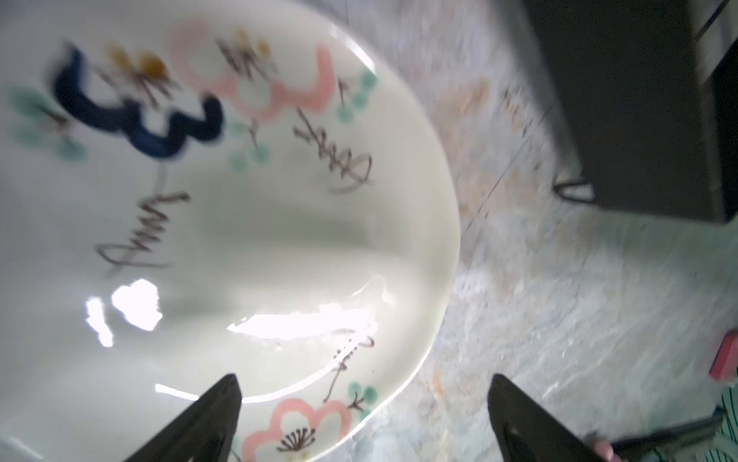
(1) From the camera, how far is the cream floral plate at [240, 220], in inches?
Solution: 4.6 inches
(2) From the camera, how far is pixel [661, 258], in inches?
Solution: 10.3 inches
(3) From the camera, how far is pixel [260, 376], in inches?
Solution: 5.3 inches
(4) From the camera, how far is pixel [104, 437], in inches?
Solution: 4.4 inches
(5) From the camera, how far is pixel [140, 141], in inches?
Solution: 3.8 inches
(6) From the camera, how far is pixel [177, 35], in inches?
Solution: 3.6 inches
